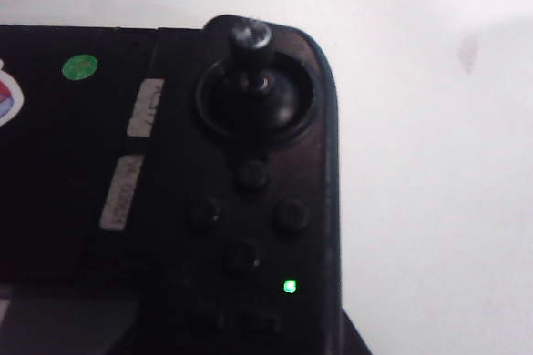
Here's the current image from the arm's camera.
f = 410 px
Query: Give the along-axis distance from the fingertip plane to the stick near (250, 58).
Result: 0.8 inches
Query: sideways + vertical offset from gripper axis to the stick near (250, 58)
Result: right: 0.1 inches / up: 2.1 inches
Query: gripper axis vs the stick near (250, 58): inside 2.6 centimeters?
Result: no
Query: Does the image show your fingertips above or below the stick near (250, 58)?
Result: below
